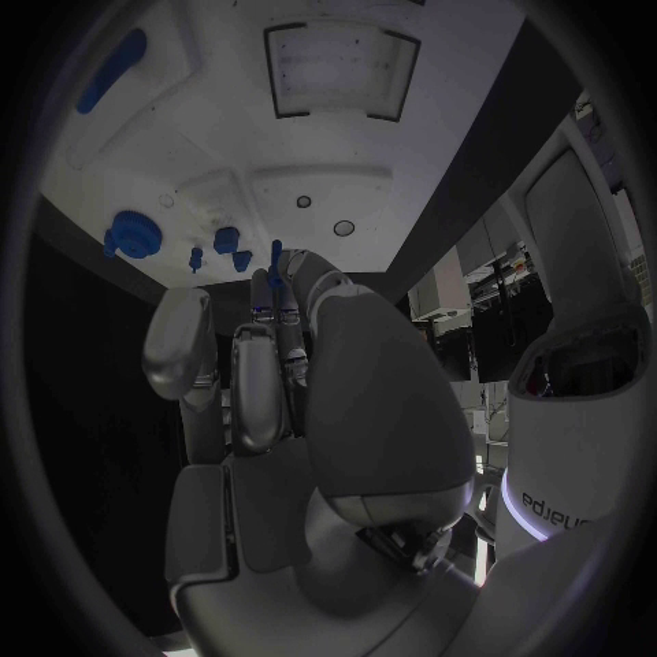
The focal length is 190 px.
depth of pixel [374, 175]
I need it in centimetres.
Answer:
12.3
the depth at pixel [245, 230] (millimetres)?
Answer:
169
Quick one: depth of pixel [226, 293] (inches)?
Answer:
12.6
